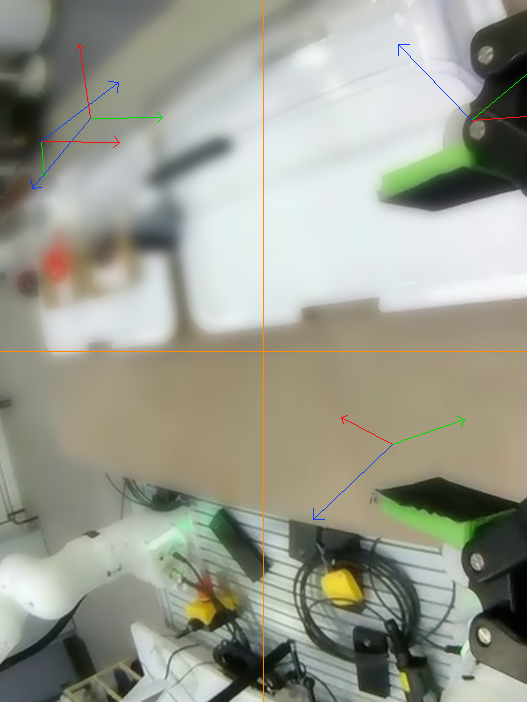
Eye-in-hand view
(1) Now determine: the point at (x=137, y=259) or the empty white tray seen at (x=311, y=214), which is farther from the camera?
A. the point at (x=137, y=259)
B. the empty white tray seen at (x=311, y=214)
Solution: A.
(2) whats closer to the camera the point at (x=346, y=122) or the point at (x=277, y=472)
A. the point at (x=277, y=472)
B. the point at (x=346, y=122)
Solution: B.
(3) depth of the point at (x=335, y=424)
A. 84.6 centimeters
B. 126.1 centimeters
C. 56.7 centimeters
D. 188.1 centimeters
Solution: C.
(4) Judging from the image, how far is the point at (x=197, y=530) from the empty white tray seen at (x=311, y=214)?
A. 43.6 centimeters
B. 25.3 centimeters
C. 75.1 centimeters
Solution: C.
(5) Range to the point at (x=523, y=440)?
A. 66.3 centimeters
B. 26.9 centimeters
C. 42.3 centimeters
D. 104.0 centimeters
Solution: C.
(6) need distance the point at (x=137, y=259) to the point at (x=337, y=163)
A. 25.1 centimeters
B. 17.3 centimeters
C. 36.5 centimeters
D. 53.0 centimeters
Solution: C.
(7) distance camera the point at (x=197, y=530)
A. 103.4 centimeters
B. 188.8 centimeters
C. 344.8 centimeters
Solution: A.
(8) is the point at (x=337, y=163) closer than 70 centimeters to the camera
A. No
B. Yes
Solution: B.
